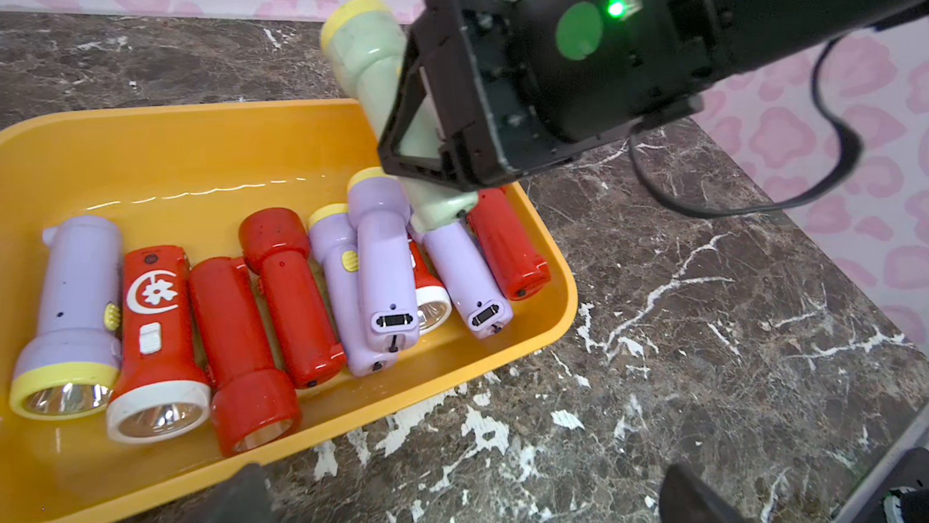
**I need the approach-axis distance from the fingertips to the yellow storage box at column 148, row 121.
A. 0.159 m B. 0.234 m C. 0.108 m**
B

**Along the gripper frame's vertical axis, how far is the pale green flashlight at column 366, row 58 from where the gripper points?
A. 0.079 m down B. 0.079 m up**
B

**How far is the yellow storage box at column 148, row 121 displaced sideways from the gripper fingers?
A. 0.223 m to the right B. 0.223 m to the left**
B

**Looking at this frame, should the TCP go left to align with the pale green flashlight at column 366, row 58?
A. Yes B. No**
A

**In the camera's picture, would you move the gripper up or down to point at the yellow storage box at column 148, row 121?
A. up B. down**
A

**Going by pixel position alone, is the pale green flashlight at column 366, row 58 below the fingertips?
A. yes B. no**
B

